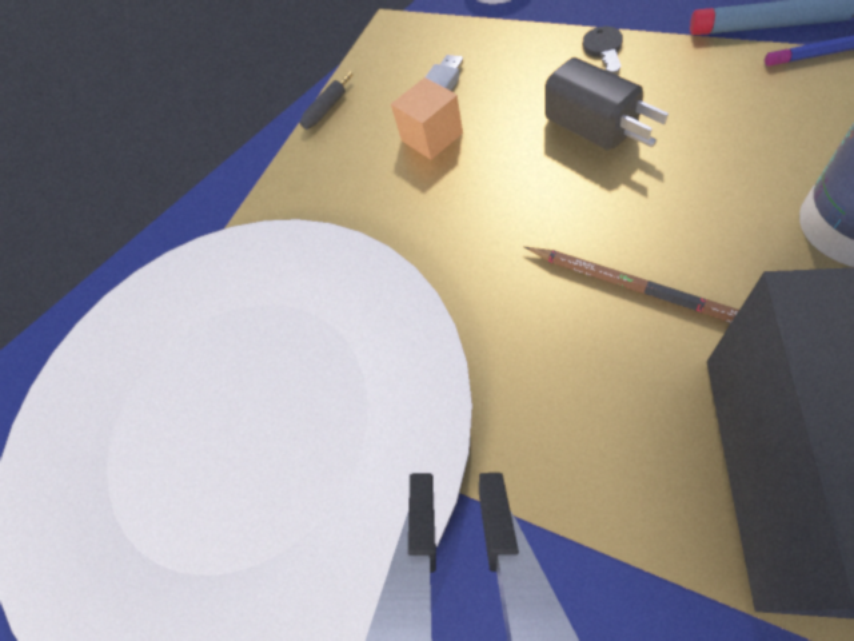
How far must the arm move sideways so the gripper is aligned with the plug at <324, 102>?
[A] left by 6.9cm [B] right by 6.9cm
A
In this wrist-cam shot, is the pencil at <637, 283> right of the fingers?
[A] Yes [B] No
A
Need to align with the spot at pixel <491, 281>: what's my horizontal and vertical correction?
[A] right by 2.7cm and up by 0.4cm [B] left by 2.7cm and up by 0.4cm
A
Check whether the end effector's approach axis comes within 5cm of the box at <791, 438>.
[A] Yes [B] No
B
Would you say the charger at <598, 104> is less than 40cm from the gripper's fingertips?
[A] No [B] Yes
B
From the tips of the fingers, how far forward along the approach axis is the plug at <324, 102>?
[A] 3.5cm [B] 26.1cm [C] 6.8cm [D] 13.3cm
B
